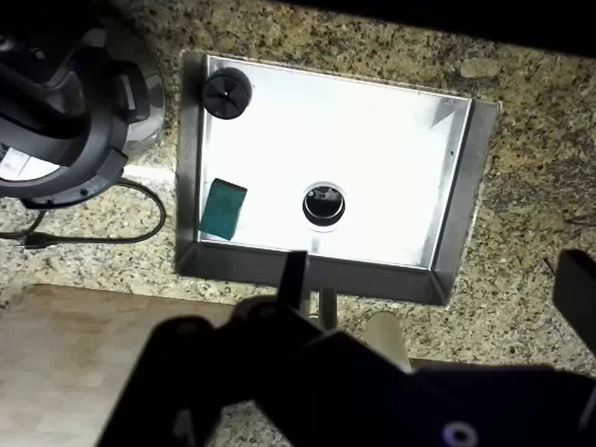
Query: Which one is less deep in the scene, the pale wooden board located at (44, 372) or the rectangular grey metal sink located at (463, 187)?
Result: The pale wooden board sits closer.
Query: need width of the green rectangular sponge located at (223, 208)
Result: 7.0 cm, roughly.
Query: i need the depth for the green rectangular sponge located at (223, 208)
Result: Roughly 94.6 cm from the viewpoint.
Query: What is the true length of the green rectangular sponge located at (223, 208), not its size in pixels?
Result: I'd guess 12.0 cm.
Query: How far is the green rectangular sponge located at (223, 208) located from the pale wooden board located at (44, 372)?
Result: My estimate is 41.9 cm.
